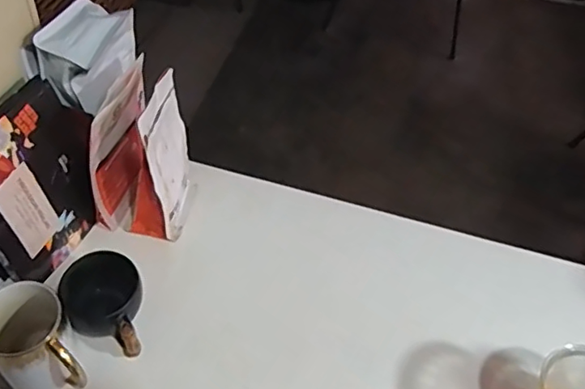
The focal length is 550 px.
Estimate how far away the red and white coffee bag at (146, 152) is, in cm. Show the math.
Edges: (136, 63), (136, 233)
True size ≈ 19.8 cm
Apparent size = 233 - 63 = 170 px
Depth = focal length × true size / apparent size = 550 × 19.8 / 170 = 64.1 cm
